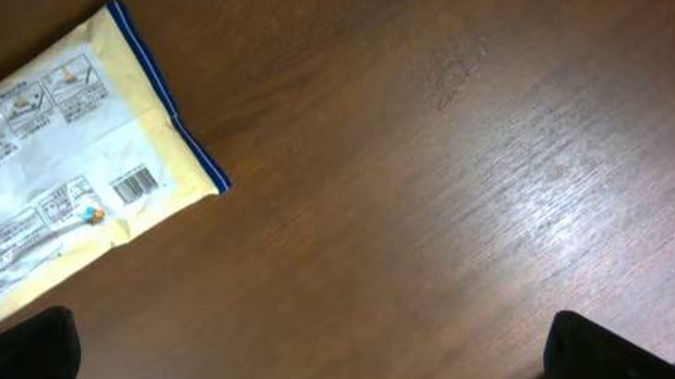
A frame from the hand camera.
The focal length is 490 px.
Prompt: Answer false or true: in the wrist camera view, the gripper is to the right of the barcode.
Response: true

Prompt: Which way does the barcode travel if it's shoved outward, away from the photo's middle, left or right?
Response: left

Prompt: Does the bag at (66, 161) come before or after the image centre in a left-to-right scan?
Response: before

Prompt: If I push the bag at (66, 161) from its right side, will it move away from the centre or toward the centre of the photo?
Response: away from the centre

